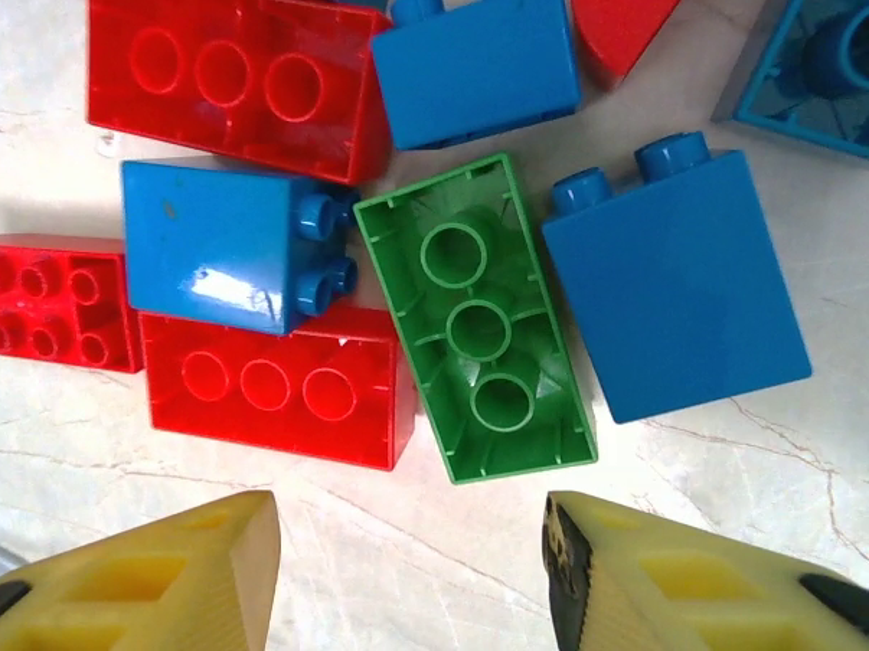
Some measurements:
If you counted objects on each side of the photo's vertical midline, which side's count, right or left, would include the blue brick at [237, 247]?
Left.
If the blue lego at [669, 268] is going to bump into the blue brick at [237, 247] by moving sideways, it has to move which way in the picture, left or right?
Left.
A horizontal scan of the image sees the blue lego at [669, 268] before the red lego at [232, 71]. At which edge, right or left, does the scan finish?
Left.
